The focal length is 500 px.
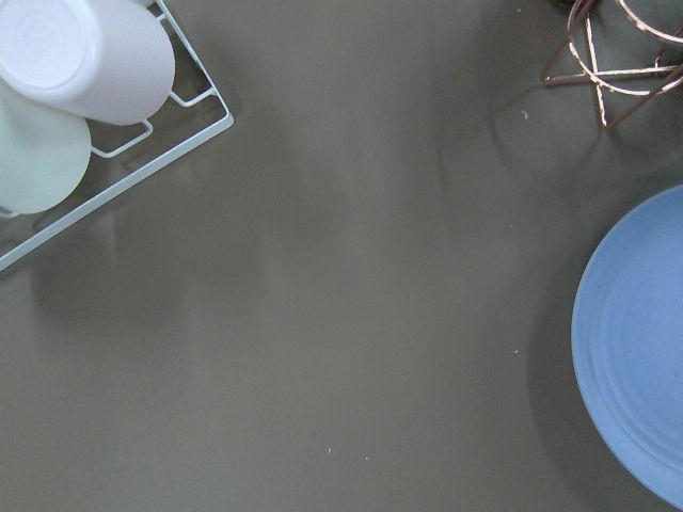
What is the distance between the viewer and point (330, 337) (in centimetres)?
36.6

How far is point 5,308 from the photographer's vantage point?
38.5cm

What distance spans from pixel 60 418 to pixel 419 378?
0.883 feet

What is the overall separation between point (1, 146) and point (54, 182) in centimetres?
3.9

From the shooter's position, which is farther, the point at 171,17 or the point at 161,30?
the point at 171,17

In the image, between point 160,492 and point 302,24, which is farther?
point 302,24

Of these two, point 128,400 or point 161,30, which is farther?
point 128,400

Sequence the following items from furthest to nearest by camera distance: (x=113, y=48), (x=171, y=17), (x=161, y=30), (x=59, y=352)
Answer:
(x=171, y=17)
(x=59, y=352)
(x=161, y=30)
(x=113, y=48)

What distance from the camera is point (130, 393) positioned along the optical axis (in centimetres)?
37.0

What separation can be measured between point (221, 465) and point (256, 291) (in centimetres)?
12.8

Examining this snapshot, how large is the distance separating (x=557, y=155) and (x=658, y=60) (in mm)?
110

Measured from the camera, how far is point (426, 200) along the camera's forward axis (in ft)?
1.235

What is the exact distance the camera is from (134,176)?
1.258 feet

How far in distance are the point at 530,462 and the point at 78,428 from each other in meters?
0.329

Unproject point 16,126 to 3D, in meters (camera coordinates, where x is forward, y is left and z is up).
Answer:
(0.258, 0.170, 0.069)

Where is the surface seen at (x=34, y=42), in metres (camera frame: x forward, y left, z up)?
(0.234, 0.146, 0.103)

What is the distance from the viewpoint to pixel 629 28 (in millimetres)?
387

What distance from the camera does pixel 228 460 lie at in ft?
1.176

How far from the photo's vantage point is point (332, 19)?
40.2 centimetres

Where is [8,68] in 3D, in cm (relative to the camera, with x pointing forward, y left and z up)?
(23.6, 16.0, 9.1)

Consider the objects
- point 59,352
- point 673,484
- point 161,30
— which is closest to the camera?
point 161,30

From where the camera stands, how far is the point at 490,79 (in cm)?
38.7

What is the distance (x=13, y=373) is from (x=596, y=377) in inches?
16.82
